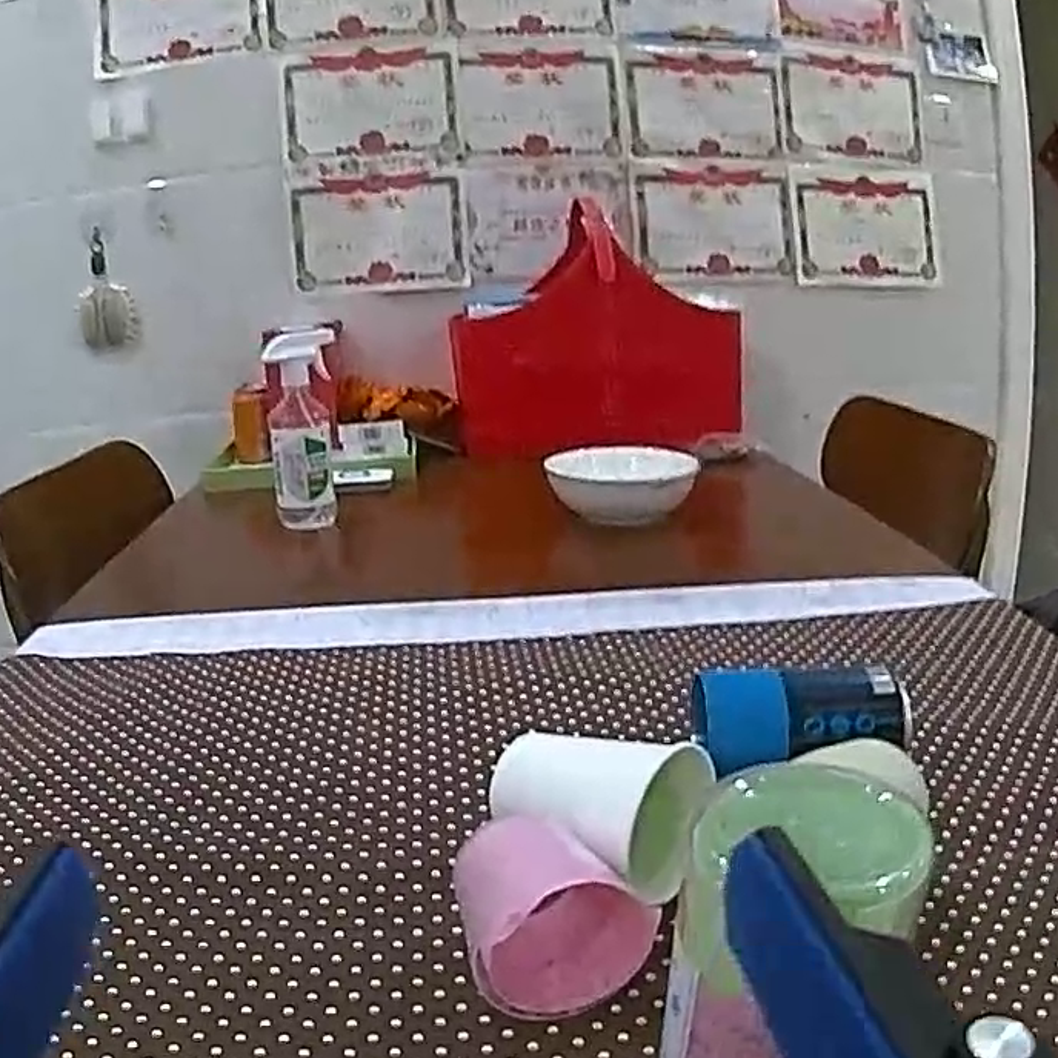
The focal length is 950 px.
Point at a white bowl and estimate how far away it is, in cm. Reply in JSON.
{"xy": [614, 502], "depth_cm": 94.8}
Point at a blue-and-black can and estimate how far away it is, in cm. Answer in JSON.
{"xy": [760, 717], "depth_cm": 44.1}
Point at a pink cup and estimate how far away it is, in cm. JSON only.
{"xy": [554, 931], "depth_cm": 33.2}
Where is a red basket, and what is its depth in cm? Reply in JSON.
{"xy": [597, 355], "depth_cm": 127.5}
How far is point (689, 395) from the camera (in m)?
1.29
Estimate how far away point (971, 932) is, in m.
0.34
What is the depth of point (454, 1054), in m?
0.32
